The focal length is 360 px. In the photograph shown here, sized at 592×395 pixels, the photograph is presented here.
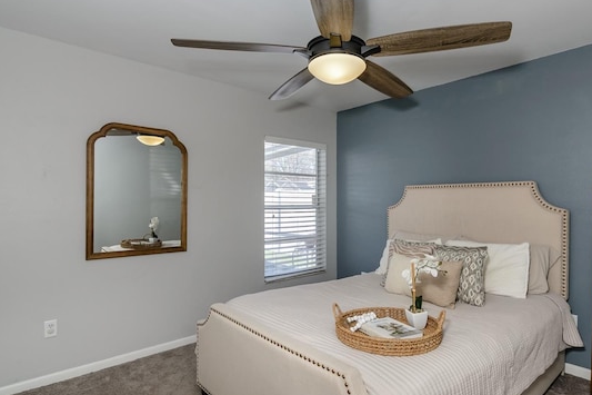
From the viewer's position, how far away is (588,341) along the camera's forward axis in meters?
2.61

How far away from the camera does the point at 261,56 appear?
2952mm

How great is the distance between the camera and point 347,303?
2444 mm

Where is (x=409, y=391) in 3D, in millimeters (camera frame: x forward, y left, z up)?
(1339, -429, -730)

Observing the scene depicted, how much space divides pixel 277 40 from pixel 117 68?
1.38 meters

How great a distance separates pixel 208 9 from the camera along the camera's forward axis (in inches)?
90.1

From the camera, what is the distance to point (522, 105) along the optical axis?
2.99 m

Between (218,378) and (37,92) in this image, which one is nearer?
(218,378)

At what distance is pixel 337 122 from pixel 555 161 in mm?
2539

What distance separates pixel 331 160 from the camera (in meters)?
4.64

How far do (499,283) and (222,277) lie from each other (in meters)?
2.48

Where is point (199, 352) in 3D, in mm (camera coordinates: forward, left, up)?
(2458, 640, -1032)

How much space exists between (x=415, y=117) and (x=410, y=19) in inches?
63.2

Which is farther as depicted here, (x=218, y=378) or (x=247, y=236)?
(x=247, y=236)

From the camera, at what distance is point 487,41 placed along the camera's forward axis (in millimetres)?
1820

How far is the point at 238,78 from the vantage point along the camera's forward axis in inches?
138

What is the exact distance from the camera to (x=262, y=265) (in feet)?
13.0

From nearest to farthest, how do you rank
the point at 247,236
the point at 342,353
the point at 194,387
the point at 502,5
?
1. the point at 342,353
2. the point at 502,5
3. the point at 194,387
4. the point at 247,236

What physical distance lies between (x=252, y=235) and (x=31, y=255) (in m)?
1.86

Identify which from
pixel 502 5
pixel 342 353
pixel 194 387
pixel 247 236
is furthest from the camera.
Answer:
pixel 247 236

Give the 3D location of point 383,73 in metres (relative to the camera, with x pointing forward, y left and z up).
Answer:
(2.27, -0.55, 0.77)

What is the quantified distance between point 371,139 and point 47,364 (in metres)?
3.62

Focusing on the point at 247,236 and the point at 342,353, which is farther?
the point at 247,236
